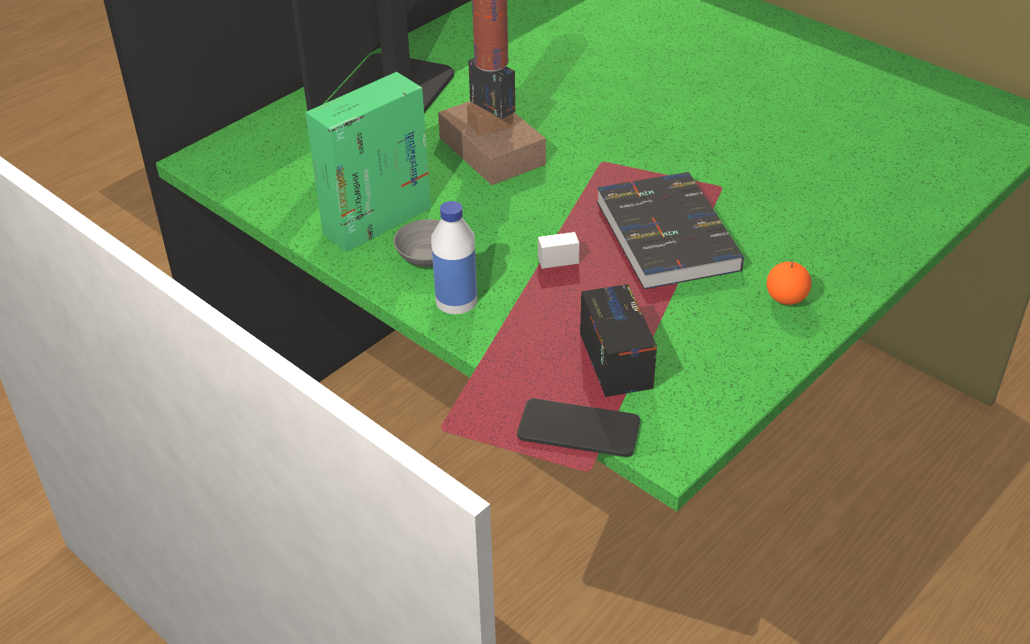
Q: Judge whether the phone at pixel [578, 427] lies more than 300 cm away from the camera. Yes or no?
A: No
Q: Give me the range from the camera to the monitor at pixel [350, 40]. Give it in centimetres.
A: 203
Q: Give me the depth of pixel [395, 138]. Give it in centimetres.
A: 185
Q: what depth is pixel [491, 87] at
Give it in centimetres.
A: 199
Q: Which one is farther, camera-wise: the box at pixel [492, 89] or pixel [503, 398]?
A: box at pixel [492, 89]
